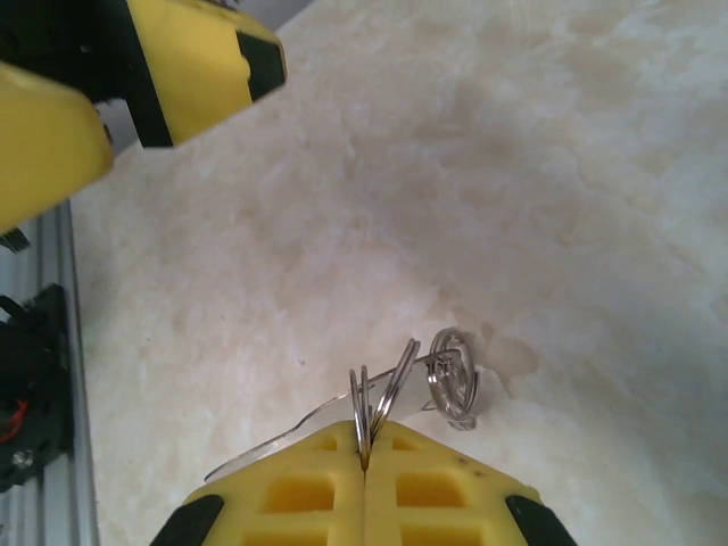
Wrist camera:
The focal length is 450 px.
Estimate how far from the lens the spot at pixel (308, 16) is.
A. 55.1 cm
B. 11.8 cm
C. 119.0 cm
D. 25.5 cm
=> A
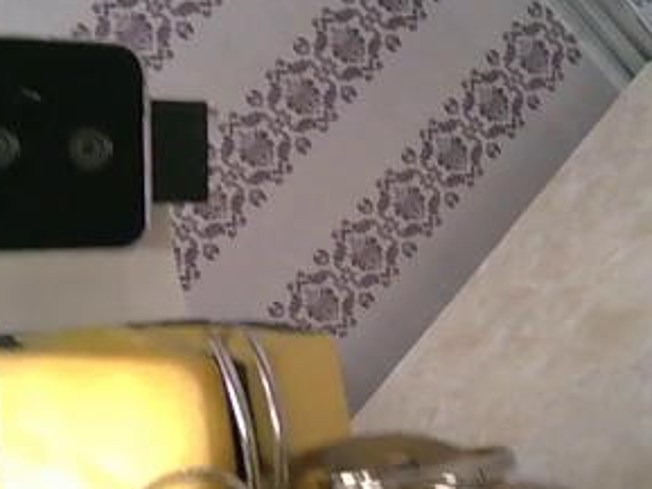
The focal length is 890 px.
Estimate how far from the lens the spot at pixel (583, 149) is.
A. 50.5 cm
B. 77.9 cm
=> B
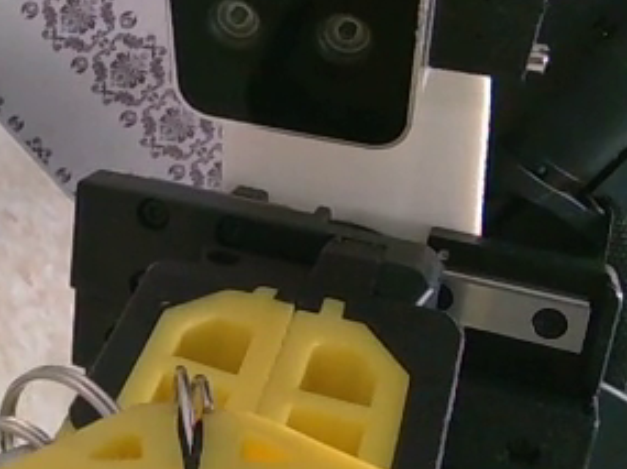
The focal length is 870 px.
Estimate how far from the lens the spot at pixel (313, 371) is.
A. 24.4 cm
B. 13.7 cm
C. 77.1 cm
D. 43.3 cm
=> B
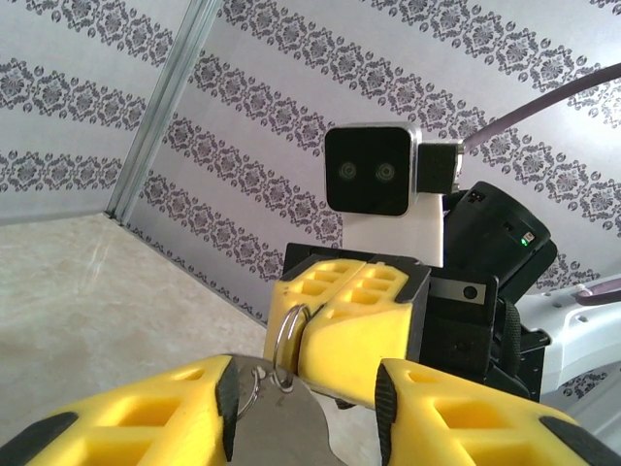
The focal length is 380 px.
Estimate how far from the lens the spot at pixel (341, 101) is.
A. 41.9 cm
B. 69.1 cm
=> B
